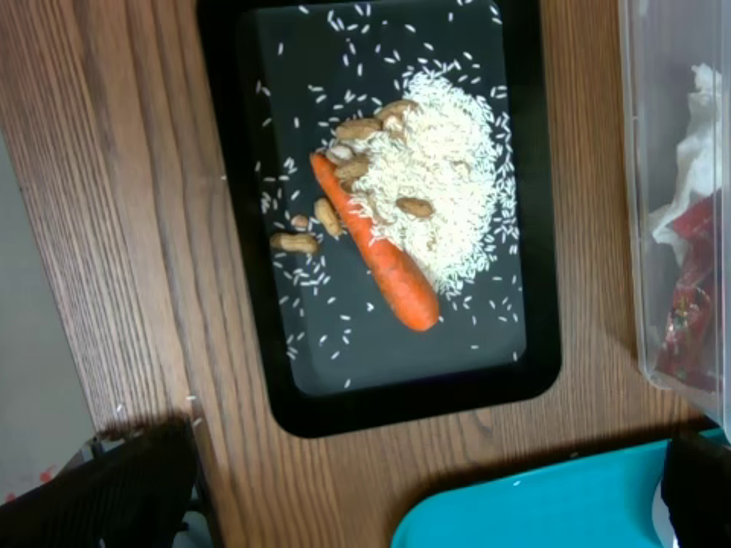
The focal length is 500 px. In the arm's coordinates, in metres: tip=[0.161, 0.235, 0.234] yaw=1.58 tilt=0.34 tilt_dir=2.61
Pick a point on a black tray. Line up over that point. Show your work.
Black tray: pixel (404, 375)
Going straight down, the gripper lands at: (364, 268)
Offset right in the image ≈ 0.027 m
Offset up in the image ≈ -0.077 m
Image right, in the arm's axes = (cos(yaw), sin(yaw)) = (cos(1.58), sin(1.58)) = (-0.009, 1.000)
Image up, in the arm's axes = (-sin(yaw), cos(yaw)) = (-1.000, -0.009)
Move = offset right * image right + offset up * image up = 0.027 * (-0.009, 1.000) + (-0.077) * (-1.000, -0.009) = (0.077, 0.028) m
Target = tip + move = (0.161, 0.235) + (0.077, 0.028) = (0.238, 0.263) m
Length of the move = sqrt(0.077^2 + 0.028^2) = 0.082 m
Lined up to begin with (within 0.02 m)? 0.082 >= 0.02, so no
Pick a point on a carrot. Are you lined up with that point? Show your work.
Carrot: pixel (407, 291)
Going straight down, the gripper lands at: (364, 268)
Offset right in the image ≈ 0.026 m
Offset up in the image ≈ -0.012 m
Image right, in the arm's axes = (cos(yaw), sin(yaw)) = (cos(1.58), sin(1.58)) = (-0.009, 1.000)
Image up, in the arm's axes = (-sin(yaw), cos(yaw)) = (-1.000, -0.009)
Move = offset right * image right + offset up * image up = 0.026 * (-0.009, 1.000) + (-0.012) * (-1.000, -0.009) = (0.012, 0.026) m
Target = tip + move = (0.161, 0.235) + (0.012, 0.026) = (0.173, 0.261) m
Length of the move = sqrt(0.012^2 + 0.026^2) = 0.029 m
Lined up (within 0.02 m)? 0.029 >= 0.02, so no
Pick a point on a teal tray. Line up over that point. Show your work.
Teal tray: pixel (576, 503)
Going straight down, the gripper lands at: (364, 268)
Offset right in the image ≈ 0.166 m
Offset up in the image ≈ -0.192 m
Image right, in the arm's axes = (cos(yaw), sin(yaw)) = (cos(1.58), sin(1.58)) = (-0.009, 1.000)
Image up, in the arm's axes = (-sin(yaw), cos(yaw)) = (-1.000, -0.009)
Move = offset right * image right + offset up * image up = 0.166 * (-0.009, 1.000) + (-0.192) * (-1.000, -0.009) = (0.191, 0.168) m
Target = tip + move = (0.161, 0.235) + (0.191, 0.168) = (0.352, 0.403) m
Length of the move = sqrt(0.191^2 + 0.168^2) = 0.254 m
Lined up to begin with (within 0.02 m)? 0.254 >= 0.02, so no
